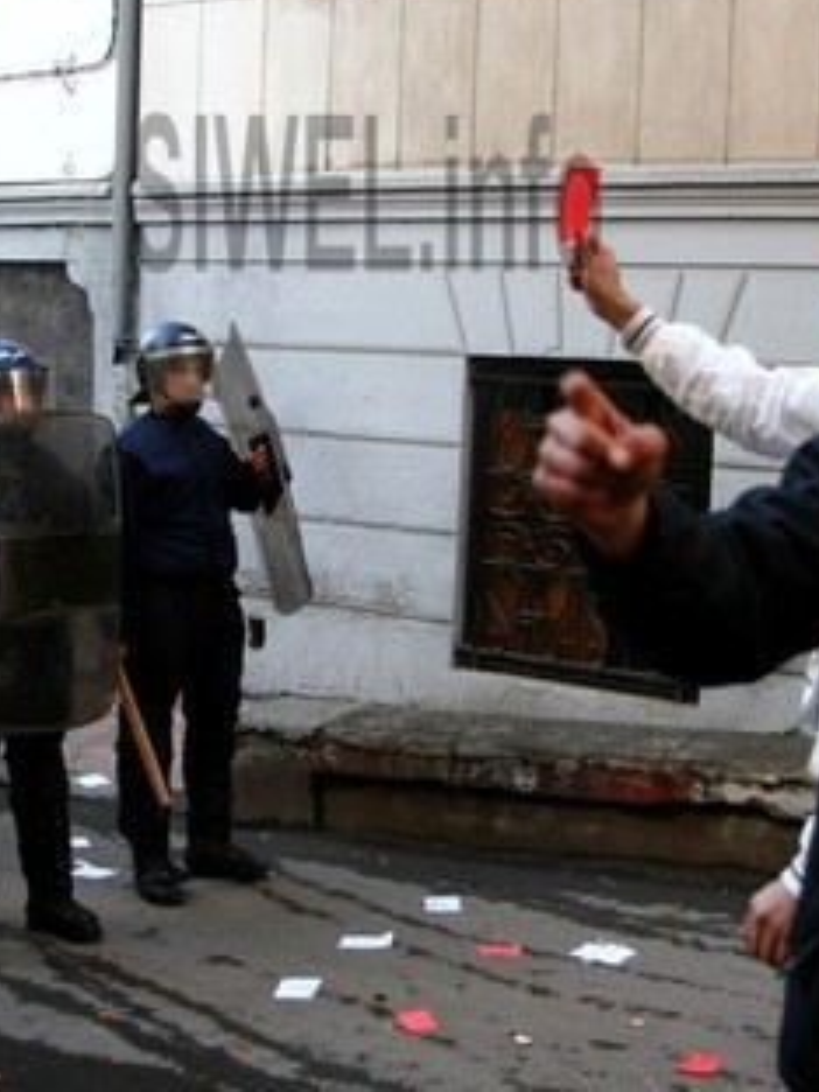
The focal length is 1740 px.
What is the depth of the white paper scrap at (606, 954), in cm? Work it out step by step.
Endpoints: (572, 949), (633, 957)
Real size ≈ 19.9 cm
Size in pixels = √((633 − 572)² + (957 − 949)²) = 62 px
Depth = focal length × real size ÷ size in pixels = 1740 × 19.9 ÷ 62 = 558.5 cm
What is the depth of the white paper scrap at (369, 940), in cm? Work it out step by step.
Endpoints: (337, 944), (395, 939)
Real size ≈ 19.2 cm
Size in pixels = √((395 − 337)² + (944 − 939)²) = 58 px
Depth = focal length × real size ÷ size in pixels = 1740 × 19.2 ÷ 58 = 576.0 cm
